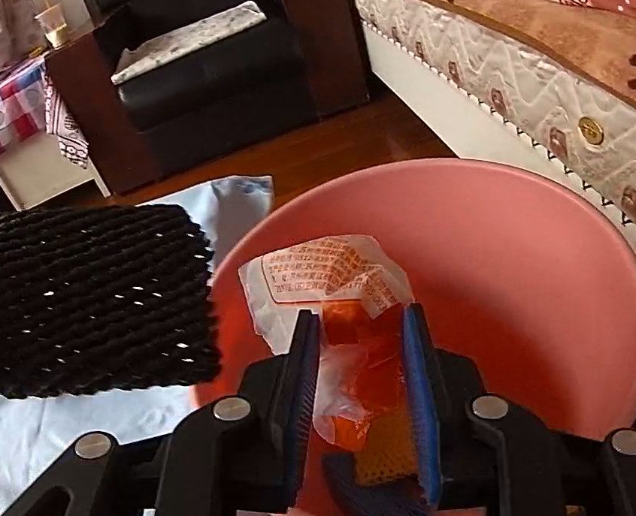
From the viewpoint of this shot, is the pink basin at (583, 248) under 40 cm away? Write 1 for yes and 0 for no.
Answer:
1
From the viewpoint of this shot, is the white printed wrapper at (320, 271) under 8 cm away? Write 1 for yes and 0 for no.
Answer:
0
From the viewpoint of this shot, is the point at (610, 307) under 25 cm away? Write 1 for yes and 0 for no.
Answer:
1
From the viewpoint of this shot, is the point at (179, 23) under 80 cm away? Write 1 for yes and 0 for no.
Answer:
0
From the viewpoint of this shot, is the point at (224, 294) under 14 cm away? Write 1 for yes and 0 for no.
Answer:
0
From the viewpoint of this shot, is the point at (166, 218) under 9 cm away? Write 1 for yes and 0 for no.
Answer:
0
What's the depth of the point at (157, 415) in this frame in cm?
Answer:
24.3 cm.
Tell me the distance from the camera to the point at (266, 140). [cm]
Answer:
142.4 cm.
